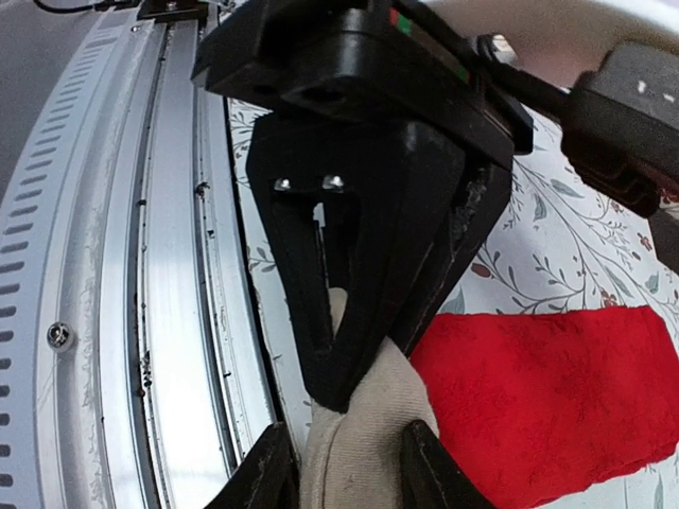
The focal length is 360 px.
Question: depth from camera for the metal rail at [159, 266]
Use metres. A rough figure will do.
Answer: 0.13

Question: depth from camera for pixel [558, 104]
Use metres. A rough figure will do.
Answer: 0.06

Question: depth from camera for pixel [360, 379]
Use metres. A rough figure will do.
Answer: 0.09

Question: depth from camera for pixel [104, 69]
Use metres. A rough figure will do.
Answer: 0.20

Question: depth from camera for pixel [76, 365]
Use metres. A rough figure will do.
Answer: 0.10

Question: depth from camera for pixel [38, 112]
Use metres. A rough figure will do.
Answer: 0.17

